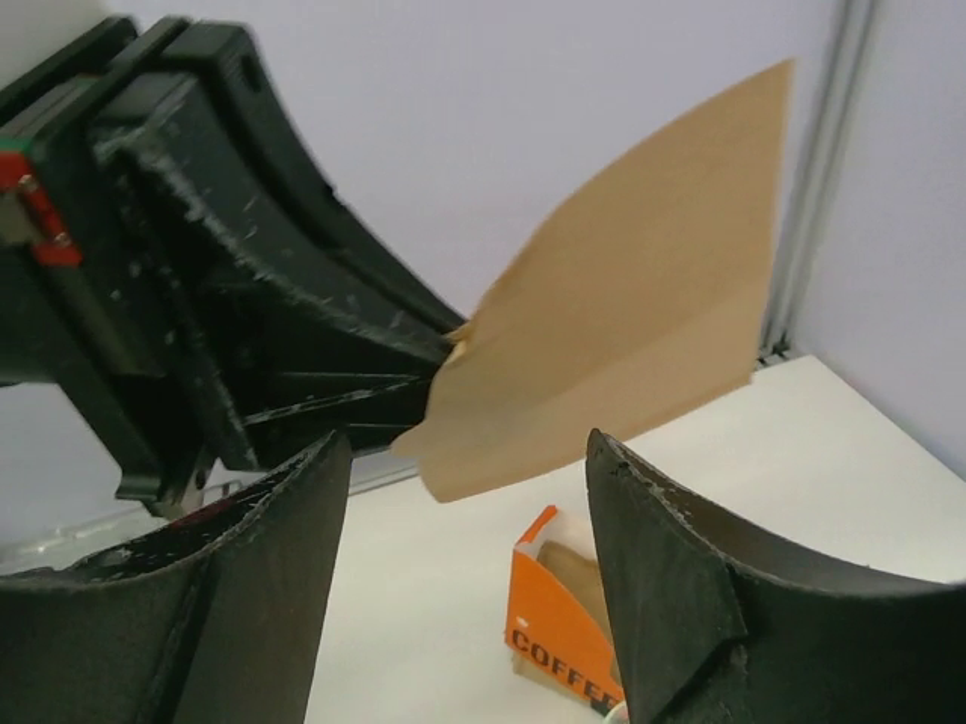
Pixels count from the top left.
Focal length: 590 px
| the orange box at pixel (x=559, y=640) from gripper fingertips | 36.9cm |
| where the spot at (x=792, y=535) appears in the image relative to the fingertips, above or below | below |
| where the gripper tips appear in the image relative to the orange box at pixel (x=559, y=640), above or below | above |
